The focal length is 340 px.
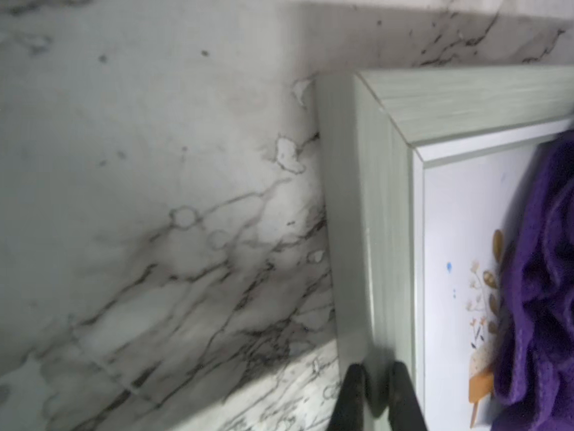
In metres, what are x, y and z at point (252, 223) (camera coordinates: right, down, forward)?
(-0.007, 0.002, 0.086)

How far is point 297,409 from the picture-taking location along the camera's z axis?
0.111 meters

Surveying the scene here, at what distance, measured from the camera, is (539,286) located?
3.86 inches

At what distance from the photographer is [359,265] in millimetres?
77

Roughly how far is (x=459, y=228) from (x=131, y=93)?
0.083m

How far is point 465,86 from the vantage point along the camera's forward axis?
6.8 centimetres

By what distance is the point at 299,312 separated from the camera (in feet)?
0.327

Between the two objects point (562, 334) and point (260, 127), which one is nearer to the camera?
point (260, 127)

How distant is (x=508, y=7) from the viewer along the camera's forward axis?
9.1 cm

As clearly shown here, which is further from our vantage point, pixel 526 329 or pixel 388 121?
pixel 526 329

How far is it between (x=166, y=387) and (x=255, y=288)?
29 mm

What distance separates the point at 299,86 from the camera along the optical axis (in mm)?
78

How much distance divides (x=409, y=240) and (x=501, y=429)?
101 millimetres

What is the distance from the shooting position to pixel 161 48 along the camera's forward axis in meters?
0.068

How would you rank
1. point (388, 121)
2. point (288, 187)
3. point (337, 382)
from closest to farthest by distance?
point (388, 121) → point (288, 187) → point (337, 382)

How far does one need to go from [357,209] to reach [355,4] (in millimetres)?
46

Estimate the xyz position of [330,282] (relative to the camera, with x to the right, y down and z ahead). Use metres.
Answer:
(0.014, 0.018, 0.101)

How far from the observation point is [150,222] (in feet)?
0.256

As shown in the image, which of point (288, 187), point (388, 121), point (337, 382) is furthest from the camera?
point (337, 382)

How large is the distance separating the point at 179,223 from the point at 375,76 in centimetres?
5.1

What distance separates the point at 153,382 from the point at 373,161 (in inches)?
2.77

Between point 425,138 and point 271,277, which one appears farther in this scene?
point 271,277

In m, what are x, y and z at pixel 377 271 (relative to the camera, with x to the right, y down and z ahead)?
(0.021, 0.012, 0.075)
